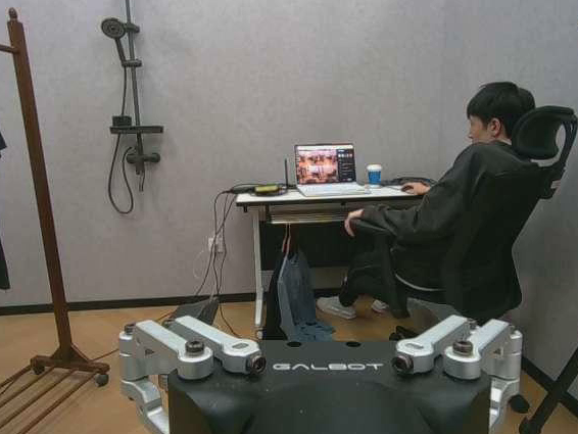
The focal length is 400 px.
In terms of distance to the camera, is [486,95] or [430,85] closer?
[486,95]

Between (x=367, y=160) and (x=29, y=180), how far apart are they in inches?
79.05

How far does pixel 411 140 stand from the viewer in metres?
2.470

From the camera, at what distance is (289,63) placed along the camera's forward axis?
2.330 meters

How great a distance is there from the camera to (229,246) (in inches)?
98.94

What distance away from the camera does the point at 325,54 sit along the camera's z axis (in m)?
2.334

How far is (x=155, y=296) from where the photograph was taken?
2540mm

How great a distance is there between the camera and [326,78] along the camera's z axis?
92.94 inches

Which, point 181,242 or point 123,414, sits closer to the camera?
point 123,414

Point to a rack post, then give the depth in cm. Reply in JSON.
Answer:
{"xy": [39, 171], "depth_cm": 160.2}

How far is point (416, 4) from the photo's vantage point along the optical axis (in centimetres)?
231.8

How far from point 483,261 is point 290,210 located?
101.2cm

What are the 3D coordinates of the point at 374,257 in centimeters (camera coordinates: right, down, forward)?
(37.4, 17.9, 175.0)

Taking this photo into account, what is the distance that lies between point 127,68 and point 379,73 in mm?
1462

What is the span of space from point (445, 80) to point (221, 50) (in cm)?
133.5

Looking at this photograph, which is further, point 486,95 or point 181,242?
point 181,242

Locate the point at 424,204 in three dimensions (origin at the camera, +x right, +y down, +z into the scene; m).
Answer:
(0.456, -0.041, 1.338)

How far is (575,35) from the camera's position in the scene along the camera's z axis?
4.489 ft
